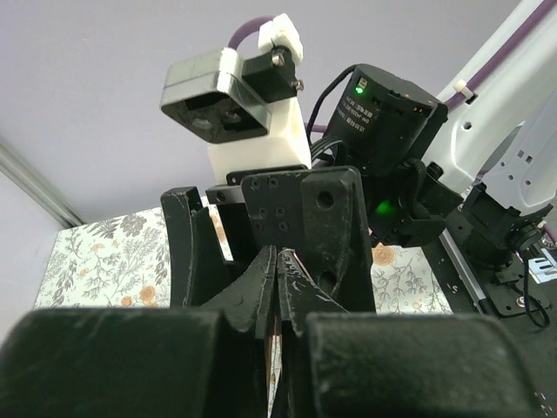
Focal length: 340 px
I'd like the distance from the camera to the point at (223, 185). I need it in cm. about 19.3 cm
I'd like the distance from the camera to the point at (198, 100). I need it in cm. about 14.9 cm
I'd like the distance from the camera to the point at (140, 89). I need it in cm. about 56.8 cm
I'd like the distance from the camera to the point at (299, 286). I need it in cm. about 9.8 cm
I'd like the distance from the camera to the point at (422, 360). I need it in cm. about 3.1 cm
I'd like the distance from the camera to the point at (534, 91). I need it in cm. about 23.8 cm
